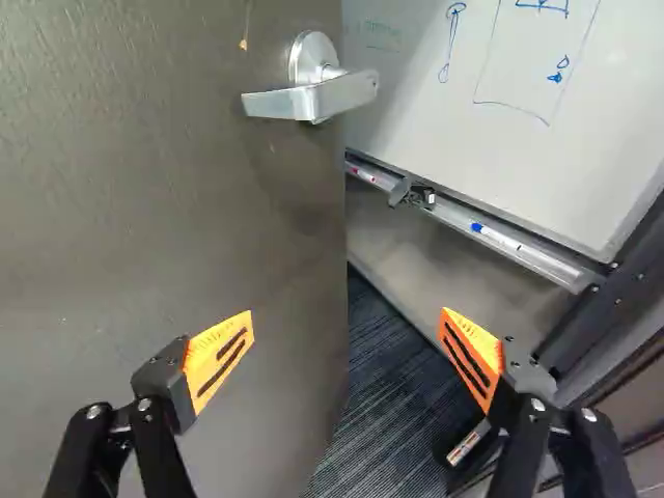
lens-to-point at <317, 161> distance: 328 millimeters
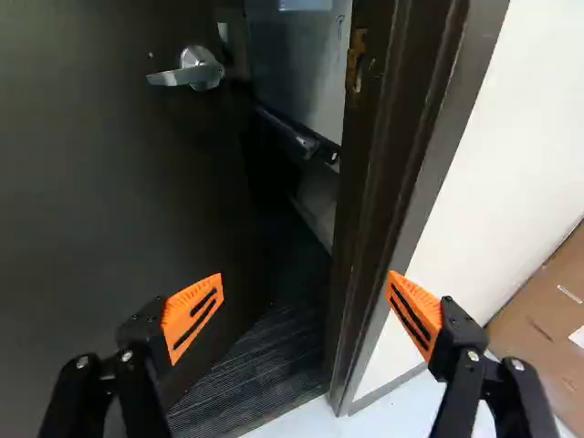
lens-to-point at <404, 216> distance: 223 millimeters
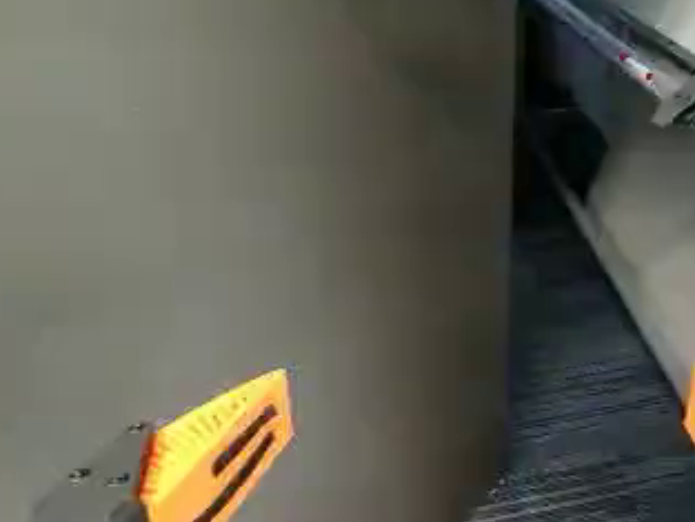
lens-to-point at <645, 476> distance: 973 millimeters
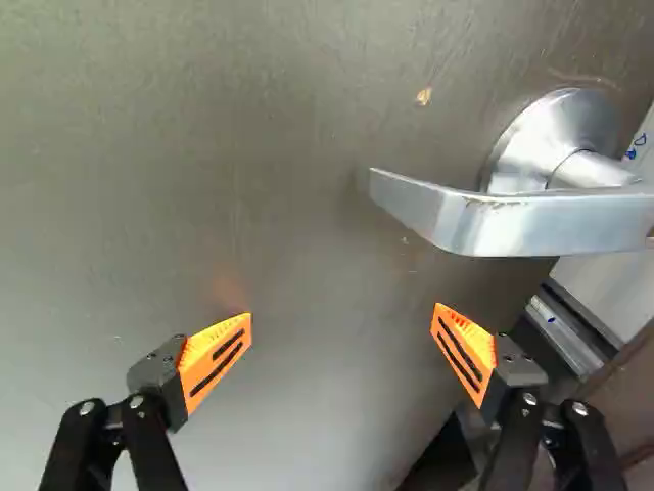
lens-to-point at <551, 310> distance: 516 millimeters
